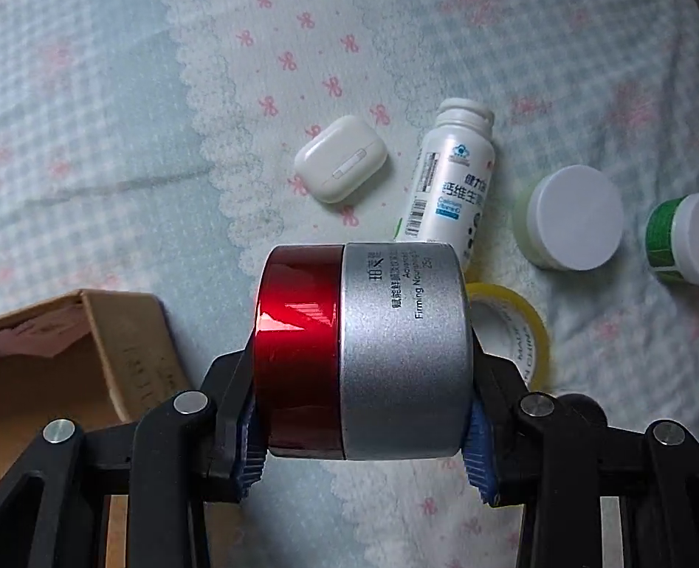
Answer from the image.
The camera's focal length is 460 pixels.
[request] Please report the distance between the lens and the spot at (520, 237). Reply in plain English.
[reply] In this image, the depth of the spot at (520, 237) is roughly 29.5 centimeters.
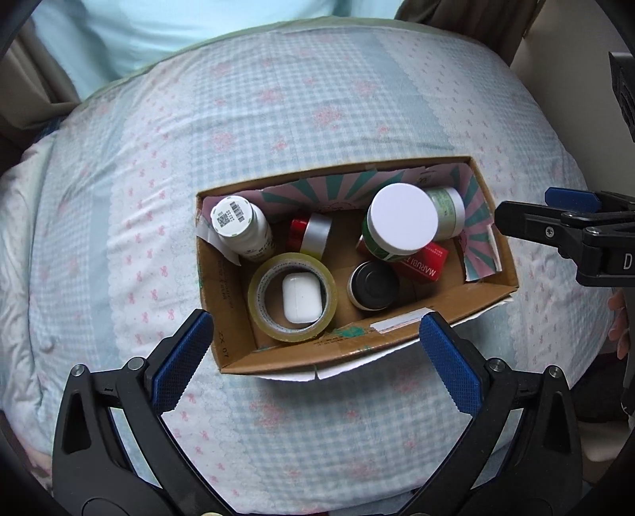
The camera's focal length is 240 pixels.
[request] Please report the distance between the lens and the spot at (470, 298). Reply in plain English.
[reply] In this image, the depth of the spot at (470, 298) is roughly 22.5 centimeters.
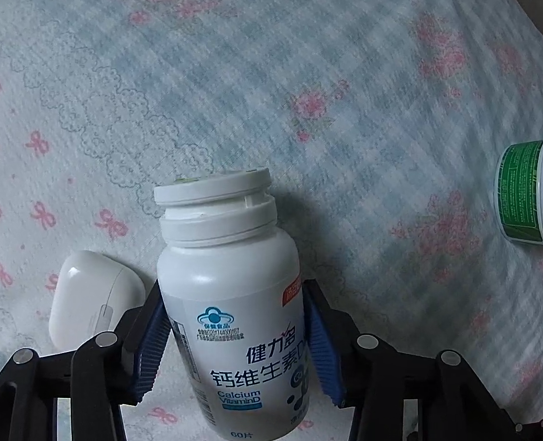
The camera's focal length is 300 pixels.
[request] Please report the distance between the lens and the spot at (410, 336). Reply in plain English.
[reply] In this image, the depth of the spot at (410, 336) is roughly 14.1 centimeters.
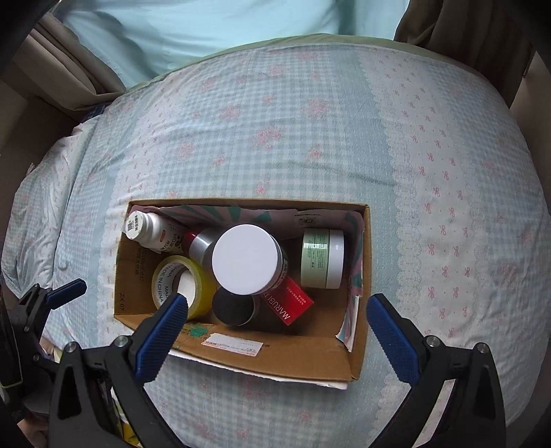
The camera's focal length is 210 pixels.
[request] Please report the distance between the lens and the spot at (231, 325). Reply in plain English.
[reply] In this image, the depth of the spot at (231, 325) is roughly 23.2 centimeters.
